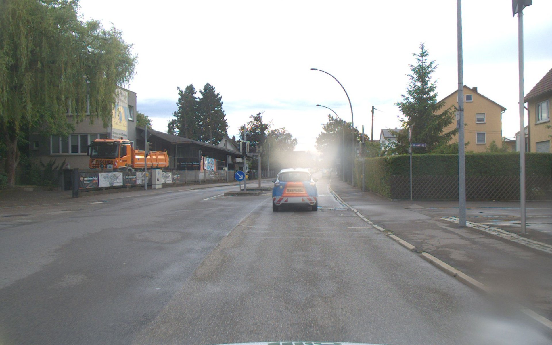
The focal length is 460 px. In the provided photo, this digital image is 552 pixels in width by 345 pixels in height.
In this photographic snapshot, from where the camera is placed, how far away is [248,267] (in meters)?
7.26

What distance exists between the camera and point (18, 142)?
3305 centimetres

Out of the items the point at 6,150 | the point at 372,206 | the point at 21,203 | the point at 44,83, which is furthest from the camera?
the point at 6,150

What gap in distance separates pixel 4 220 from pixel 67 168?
27.4 metres

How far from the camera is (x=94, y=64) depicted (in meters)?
25.7

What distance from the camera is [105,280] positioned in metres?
6.31

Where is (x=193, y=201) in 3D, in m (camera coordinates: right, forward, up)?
(-3.97, 21.24, -1.40)

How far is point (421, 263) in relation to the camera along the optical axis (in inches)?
303

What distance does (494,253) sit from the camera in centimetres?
806

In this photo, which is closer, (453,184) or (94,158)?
(453,184)

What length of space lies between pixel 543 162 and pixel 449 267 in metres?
16.4

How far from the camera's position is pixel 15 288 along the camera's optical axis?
5.88 meters

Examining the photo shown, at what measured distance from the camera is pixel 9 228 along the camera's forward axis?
11.7 metres

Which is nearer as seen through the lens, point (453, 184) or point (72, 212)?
point (72, 212)

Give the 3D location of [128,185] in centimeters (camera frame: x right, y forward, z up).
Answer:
(-987, 3025, -100)

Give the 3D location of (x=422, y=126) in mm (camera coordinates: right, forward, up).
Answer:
(9631, 31461, 2777)

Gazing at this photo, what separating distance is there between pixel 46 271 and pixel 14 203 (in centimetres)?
1830

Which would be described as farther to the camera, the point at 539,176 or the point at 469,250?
the point at 539,176

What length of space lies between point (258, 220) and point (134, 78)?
1888 centimetres

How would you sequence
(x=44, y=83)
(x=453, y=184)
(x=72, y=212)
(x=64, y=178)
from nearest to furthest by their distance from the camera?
(x=72, y=212)
(x=453, y=184)
(x=44, y=83)
(x=64, y=178)

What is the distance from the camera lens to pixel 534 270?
22.0 ft

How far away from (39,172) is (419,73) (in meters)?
30.3

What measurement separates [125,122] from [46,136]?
6876 millimetres
